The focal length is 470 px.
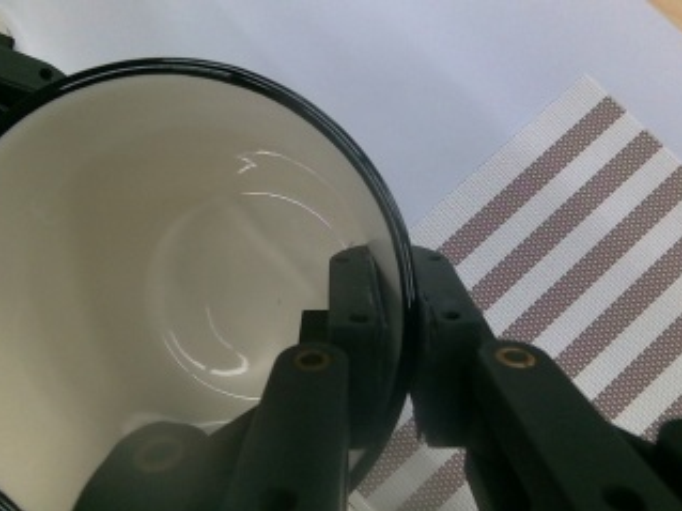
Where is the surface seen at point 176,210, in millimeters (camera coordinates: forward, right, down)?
(131, -46, -13)

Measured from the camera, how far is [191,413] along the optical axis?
5.54 inches

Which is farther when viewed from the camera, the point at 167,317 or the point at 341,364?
the point at 167,317

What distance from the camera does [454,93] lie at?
219mm

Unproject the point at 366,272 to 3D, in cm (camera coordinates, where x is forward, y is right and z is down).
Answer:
(9.1, 0.5, 0.3)

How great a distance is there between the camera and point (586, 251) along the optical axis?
0.668 feet

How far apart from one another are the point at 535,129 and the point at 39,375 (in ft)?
0.689

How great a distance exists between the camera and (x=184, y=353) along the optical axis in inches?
6.15

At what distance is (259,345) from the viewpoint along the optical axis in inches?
6.53

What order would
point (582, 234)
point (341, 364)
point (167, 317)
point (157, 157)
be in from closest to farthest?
point (341, 364)
point (157, 157)
point (167, 317)
point (582, 234)

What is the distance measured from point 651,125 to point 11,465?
0.256 metres

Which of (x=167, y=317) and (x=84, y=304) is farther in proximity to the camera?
(x=167, y=317)

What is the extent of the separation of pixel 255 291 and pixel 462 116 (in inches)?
5.01

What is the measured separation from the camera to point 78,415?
0.089 meters

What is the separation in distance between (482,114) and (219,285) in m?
0.143

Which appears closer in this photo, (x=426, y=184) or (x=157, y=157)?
(x=157, y=157)

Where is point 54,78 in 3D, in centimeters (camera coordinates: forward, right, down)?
(11.4, -7.1, -4.4)

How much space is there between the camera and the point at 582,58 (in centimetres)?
21.9

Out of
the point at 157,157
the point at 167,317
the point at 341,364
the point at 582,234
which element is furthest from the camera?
the point at 582,234

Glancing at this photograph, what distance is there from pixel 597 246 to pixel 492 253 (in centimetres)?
4.6

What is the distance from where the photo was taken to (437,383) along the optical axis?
0.075 meters

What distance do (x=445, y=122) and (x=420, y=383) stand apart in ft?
0.545

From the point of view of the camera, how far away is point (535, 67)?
21.9cm
